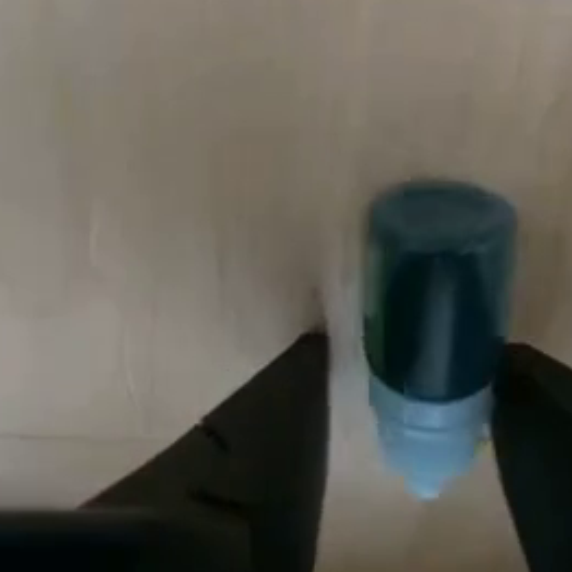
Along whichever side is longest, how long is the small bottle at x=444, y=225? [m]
0.048
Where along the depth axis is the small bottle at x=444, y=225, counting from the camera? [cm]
8.9
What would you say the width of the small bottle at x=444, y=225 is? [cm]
1.8
